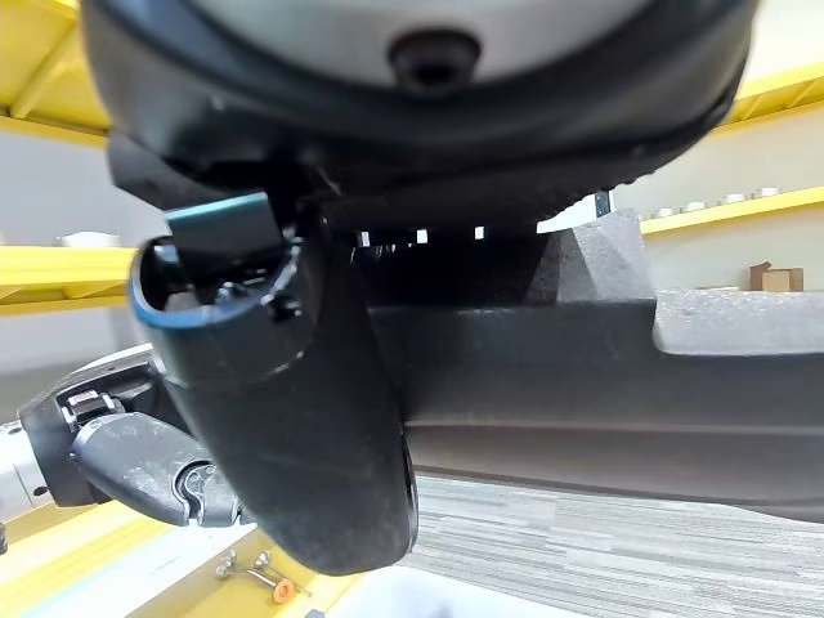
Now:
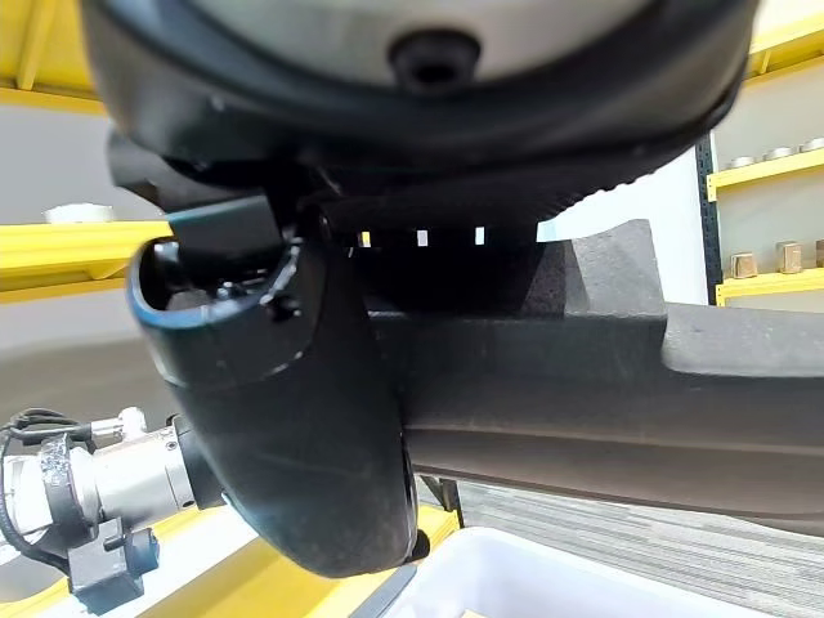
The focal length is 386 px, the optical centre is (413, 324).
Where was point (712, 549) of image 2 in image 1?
[620, 572]
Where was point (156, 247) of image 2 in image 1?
on the gripper
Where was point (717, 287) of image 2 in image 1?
hidden
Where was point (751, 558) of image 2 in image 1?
[653, 579]
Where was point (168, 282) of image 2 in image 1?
on the gripper
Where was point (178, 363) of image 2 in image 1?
on the gripper
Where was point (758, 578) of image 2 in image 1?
[660, 599]
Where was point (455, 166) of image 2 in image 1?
on the gripper
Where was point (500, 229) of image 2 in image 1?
on the gripper
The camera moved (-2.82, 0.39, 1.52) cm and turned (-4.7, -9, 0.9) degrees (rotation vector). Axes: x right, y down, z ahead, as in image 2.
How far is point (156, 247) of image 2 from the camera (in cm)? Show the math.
Match in image 1: it moves with the camera, so can't triangulate
Depth by eye ≈ 6.9 cm
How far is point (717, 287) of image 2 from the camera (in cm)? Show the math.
Match in image 1: hidden, so can't triangulate
Depth by eye ≈ 141.0 cm
